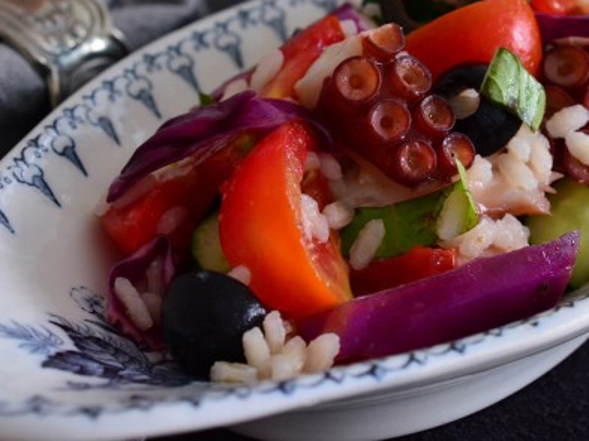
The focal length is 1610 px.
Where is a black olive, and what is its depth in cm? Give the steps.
Location: (209, 320)
Endpoints: (180, 366), (233, 278)
Size in pixels = sqrt((233 - 180)^2 + (366 - 278)^2) = 103 px
True size: about 2.0 cm
Distance = focal length * true size / size in pixels = 1610 * 2.0 / 103 = 31.3 cm
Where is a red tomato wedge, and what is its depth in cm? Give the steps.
Location: (281, 228)
Endpoints: (258, 143), (303, 315)
Size in pixels = sqrt((303 - 258)^2 + (315 - 143)^2) = 178 px
True size: about 3.5 cm
Distance = focal length * true size / size in pixels = 1610 * 3.5 / 178 = 31.7 cm
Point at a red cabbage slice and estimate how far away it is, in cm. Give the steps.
Location: (450, 303)
Endpoints: (306, 339), (573, 264)
Size in pixels = sqrt((573 - 306)^2 + (339 - 264)^2) = 277 px
True size: about 5.3 cm
Distance = focal length * true size / size in pixels = 1610 * 5.3 / 277 = 30.8 cm
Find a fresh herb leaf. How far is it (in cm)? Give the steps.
Location: (417, 219)
Endpoints: (342, 243), (472, 200)
Size in pixels = sqrt((472 - 342)^2 + (243 - 200)^2) = 137 px
True size: about 2.8 cm
Distance = focal length * true size / size in pixels = 1610 * 2.8 / 137 = 32.9 cm
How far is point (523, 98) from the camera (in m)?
0.34
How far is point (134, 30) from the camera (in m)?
0.44
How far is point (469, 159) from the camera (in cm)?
32.9
